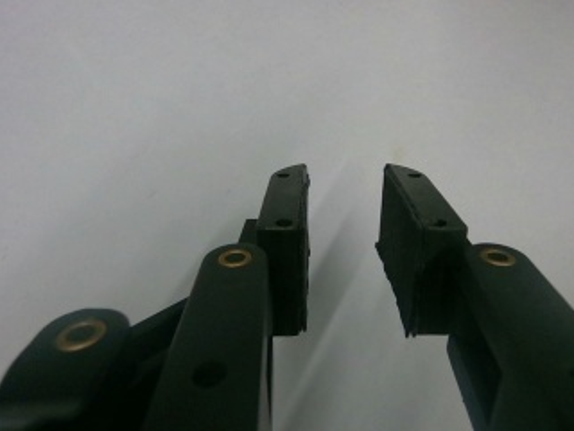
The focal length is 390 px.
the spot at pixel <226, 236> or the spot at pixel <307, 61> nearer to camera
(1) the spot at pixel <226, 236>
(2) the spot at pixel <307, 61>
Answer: 1
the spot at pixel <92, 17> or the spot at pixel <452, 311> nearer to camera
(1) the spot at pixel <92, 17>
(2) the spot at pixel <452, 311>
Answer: 2
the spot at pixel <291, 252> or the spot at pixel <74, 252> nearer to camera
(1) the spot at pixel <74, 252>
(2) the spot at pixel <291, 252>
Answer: 2
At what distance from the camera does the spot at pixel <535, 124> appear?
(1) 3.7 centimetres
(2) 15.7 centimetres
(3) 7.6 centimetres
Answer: 2
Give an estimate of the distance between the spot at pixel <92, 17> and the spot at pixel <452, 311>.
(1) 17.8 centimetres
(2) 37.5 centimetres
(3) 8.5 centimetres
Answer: 1
